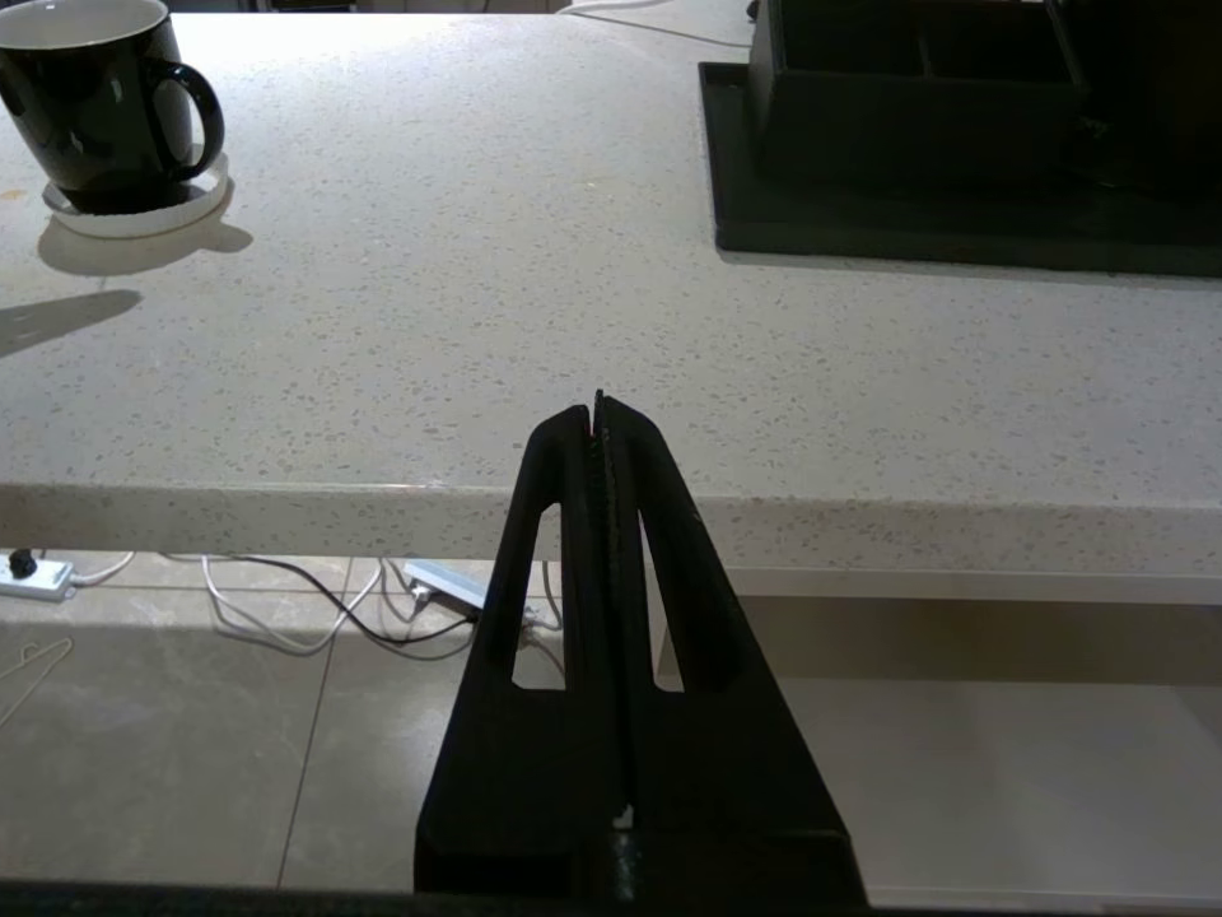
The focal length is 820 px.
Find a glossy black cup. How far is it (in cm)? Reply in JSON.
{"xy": [96, 80], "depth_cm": 37.8}
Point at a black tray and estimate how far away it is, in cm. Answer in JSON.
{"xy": [1063, 224], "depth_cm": 39.2}
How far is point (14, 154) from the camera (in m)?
0.512
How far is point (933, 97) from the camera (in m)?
0.415
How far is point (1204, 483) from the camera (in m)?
0.273
